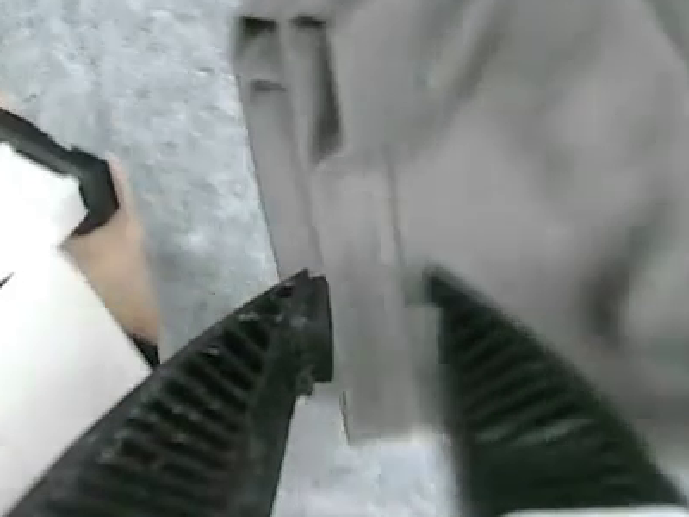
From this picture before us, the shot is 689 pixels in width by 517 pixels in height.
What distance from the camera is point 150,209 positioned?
0.176m

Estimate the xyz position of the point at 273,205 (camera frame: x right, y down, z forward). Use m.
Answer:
(-0.015, -0.011, 0.164)

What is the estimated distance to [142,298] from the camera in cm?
19.2

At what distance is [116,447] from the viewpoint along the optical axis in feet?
0.312

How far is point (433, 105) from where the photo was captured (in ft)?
0.464

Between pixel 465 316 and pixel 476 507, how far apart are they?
4.1 cm

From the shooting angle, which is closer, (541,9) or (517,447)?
(517,447)

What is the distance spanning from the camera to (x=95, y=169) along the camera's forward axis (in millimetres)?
171

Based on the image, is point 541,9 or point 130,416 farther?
point 541,9

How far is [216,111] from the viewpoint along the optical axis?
0.160 metres

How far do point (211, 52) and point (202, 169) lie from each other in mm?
27

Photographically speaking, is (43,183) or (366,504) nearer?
(43,183)

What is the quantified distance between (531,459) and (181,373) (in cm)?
4.7

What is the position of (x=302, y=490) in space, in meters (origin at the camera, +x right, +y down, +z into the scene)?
(-0.011, 0.063, 0.221)

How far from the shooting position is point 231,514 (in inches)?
3.61

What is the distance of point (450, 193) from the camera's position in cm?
14.8

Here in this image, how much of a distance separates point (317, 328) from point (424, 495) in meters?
0.103
